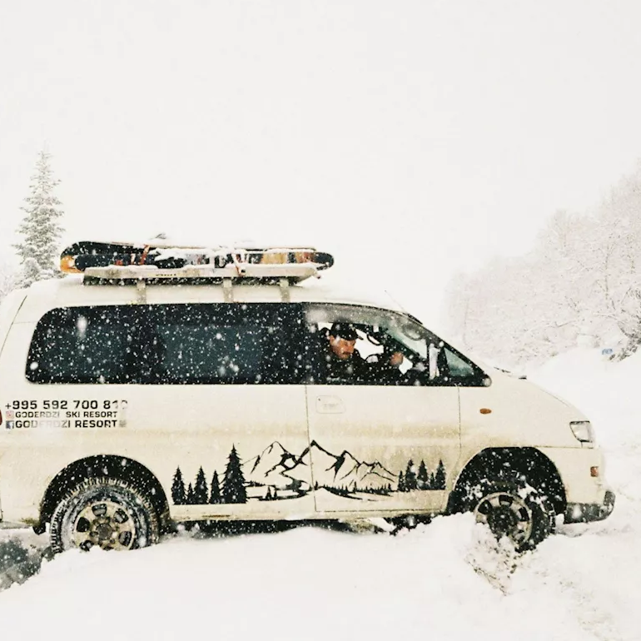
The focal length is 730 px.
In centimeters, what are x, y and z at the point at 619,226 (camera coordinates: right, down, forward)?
(1789, -572, 4561)

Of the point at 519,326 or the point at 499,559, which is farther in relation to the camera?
the point at 519,326

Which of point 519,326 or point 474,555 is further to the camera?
point 519,326

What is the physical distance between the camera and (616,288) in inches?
1662

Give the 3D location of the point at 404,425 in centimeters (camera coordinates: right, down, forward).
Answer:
(63, 80, 563)

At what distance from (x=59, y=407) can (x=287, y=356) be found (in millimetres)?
1752

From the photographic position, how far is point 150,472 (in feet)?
17.7

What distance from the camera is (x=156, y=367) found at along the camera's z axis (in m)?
5.43

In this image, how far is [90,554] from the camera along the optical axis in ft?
16.5

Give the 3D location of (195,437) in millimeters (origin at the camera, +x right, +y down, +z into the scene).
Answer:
(-937, 872, 5376)

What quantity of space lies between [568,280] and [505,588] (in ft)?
153

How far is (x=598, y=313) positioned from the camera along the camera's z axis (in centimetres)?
4555

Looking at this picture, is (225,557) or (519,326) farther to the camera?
(519,326)

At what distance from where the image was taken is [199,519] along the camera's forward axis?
17.8ft

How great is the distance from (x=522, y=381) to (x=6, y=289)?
35.3 m

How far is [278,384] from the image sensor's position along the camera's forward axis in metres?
5.54

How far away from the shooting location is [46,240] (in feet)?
103

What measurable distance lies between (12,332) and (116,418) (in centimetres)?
105

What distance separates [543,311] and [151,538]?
50.3 meters

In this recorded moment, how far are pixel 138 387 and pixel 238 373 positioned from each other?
76 centimetres

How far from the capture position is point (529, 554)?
5.56 meters
